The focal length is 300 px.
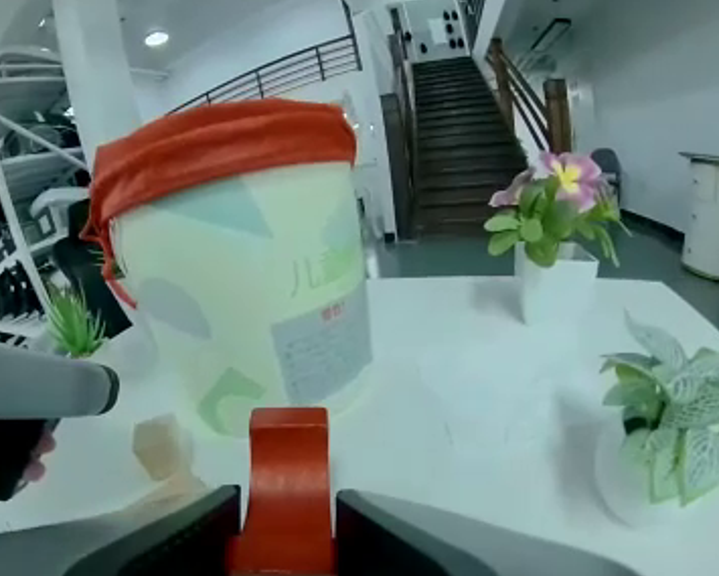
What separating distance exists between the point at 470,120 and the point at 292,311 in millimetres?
4139

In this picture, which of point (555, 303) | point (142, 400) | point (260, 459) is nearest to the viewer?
point (260, 459)

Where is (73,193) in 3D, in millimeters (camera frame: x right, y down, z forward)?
(-1337, -530, 1091)

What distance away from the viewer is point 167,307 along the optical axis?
154 millimetres

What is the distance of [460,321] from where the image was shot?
1.027 feet

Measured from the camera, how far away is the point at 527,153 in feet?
10.179

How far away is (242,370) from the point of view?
0.165 metres

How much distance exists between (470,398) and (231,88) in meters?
6.411

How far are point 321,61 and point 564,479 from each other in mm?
6462

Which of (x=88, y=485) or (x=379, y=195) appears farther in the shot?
(x=379, y=195)

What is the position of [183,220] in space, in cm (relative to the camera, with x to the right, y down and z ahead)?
(-8.4, -3.6, 13.5)

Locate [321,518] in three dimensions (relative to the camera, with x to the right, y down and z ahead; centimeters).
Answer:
(-1.0, 7.9, 8.8)

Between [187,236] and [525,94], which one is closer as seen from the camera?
[187,236]

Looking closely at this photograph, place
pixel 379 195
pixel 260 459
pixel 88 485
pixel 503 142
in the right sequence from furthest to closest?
pixel 503 142, pixel 379 195, pixel 88 485, pixel 260 459

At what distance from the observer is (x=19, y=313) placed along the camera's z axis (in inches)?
38.57

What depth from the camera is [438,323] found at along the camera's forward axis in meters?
0.315

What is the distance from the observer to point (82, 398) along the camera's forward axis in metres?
0.091

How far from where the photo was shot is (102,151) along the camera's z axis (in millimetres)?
129

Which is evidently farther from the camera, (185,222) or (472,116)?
(472,116)

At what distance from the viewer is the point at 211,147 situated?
0.125 metres

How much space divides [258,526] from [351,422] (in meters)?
0.117

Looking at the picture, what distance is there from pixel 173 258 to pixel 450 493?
191 millimetres

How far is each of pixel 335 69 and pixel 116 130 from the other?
5148 millimetres
